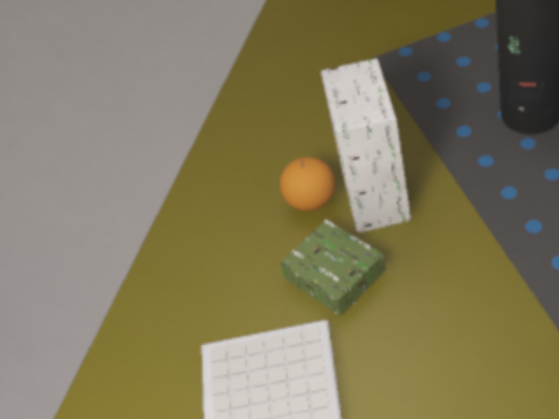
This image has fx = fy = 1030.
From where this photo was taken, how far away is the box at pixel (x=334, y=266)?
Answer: 109.5 centimetres
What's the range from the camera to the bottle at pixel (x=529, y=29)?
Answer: 107.8 centimetres
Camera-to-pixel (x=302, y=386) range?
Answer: 102.5 centimetres
